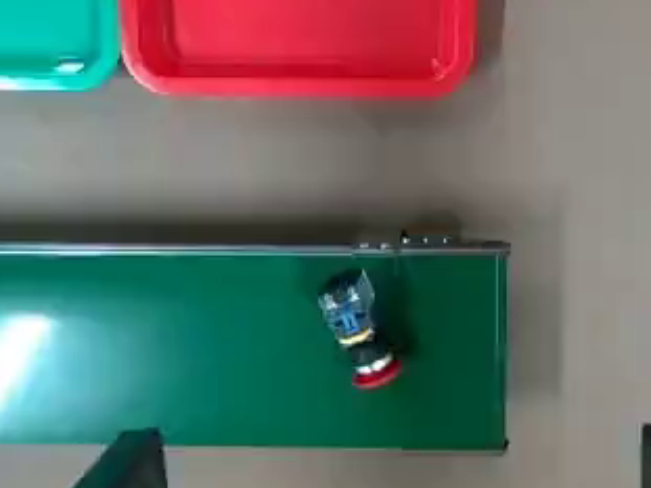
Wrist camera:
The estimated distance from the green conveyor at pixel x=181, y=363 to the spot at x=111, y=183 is 15.8 cm.
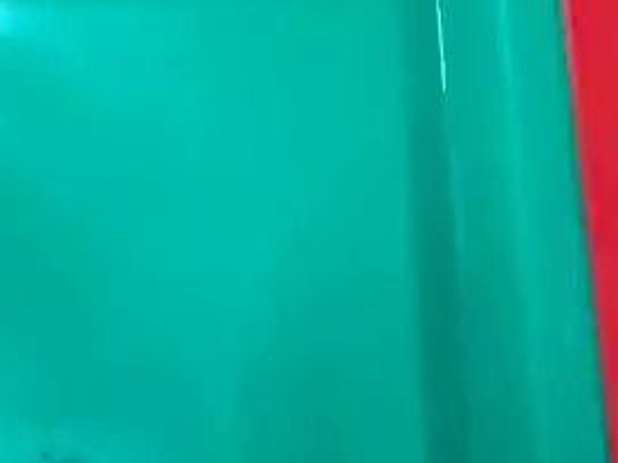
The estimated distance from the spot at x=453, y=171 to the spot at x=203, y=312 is 7.4 cm.
